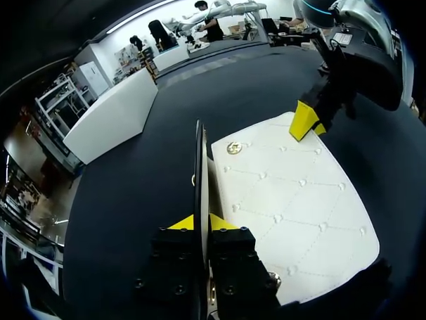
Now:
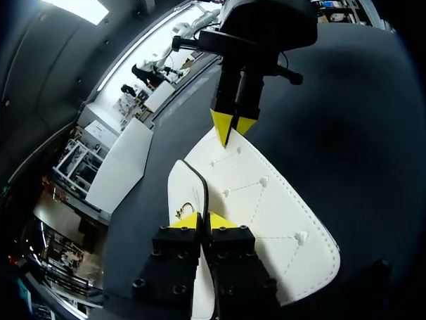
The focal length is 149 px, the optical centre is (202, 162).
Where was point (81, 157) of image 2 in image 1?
[66, 94]
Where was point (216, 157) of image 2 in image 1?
[284, 148]
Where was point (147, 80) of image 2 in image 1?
[159, 39]
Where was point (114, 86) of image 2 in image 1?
[124, 33]
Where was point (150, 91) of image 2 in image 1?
[157, 50]
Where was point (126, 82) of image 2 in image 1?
[137, 34]
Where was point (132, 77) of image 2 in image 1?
[146, 31]
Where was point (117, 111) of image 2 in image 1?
[117, 59]
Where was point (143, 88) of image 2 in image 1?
[151, 45]
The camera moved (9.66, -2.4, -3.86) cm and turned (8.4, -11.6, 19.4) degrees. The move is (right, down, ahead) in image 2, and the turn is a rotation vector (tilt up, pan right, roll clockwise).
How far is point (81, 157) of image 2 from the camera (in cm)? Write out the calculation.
Match in image 1: (66, 94)
Lens distortion: too large to triangulate
Estimated depth ≈ 286.0 cm
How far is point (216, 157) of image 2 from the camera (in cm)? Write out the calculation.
Match in image 1: (284, 148)
Lens distortion: too large to triangulate
Estimated depth ≈ 16.9 cm
